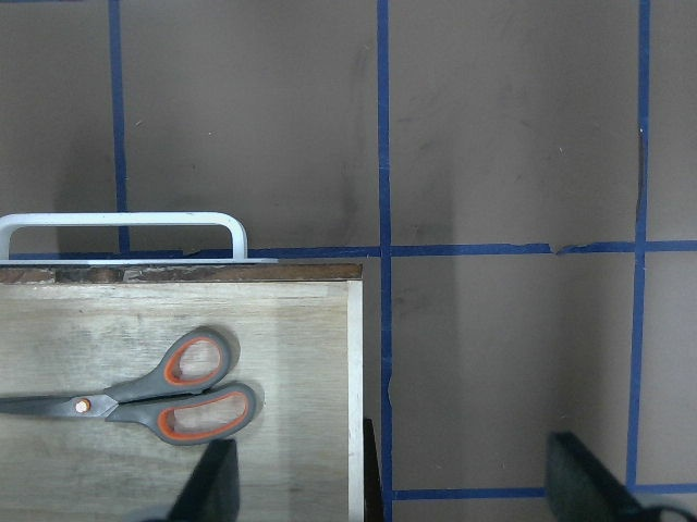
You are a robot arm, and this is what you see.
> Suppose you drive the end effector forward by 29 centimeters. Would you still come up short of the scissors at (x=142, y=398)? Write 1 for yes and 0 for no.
0
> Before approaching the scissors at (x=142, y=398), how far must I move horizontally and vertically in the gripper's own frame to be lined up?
Move the gripper 6.4 inches to the left and 2.3 inches down.
